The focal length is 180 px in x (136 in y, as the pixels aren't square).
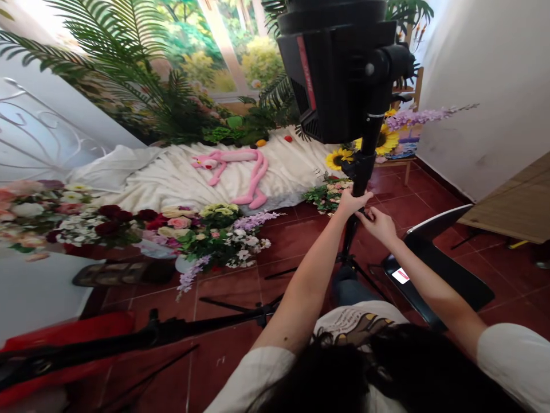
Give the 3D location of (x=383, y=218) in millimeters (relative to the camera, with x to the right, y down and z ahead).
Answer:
(260, 41, 395)

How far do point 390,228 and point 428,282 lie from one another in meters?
0.16

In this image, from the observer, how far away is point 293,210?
80.60 inches

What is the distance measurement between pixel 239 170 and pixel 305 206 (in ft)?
2.56

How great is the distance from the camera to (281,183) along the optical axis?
1.71 meters

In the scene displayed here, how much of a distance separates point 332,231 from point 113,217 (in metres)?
1.29

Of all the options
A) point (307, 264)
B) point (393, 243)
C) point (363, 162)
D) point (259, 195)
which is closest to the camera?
point (363, 162)

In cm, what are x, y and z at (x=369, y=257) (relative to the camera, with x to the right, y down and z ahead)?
(87.2, 64.7, 156.2)

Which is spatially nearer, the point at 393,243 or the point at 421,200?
the point at 393,243

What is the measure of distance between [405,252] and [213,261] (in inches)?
53.44

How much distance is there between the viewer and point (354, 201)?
391mm

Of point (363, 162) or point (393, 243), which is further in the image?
point (393, 243)

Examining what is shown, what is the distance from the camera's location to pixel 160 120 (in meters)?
2.83

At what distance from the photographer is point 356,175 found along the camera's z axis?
32.1 centimetres

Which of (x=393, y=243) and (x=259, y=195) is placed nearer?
(x=393, y=243)

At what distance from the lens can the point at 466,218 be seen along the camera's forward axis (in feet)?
3.64

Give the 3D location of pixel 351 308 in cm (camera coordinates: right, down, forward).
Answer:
(16.3, 30.0, 37.2)

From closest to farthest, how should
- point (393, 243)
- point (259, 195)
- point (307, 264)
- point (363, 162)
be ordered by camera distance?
1. point (363, 162)
2. point (307, 264)
3. point (393, 243)
4. point (259, 195)

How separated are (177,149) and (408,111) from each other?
2.63 metres

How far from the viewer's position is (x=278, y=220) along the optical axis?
216.5cm

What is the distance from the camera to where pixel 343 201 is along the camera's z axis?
1.379ft

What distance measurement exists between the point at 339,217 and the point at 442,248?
1834mm

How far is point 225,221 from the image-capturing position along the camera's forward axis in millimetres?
1492
